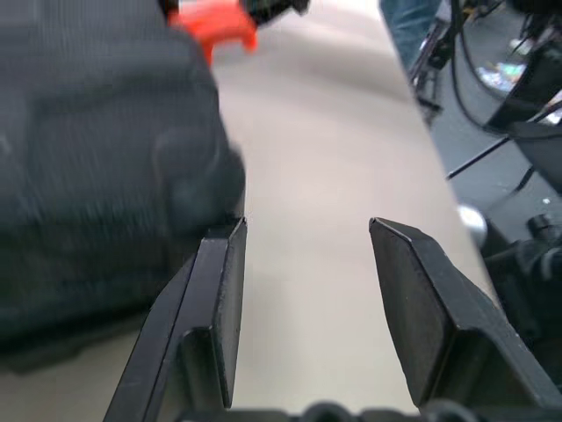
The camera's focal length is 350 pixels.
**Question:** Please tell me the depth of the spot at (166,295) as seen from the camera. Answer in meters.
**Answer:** 0.068

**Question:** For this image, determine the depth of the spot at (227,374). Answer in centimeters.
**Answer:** 7.1

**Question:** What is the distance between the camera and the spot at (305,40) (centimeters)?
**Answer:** 33.2

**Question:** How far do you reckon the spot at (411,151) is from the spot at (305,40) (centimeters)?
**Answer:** 15.9

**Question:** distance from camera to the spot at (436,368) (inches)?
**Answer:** 2.6

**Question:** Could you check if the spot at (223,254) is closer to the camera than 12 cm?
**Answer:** Yes

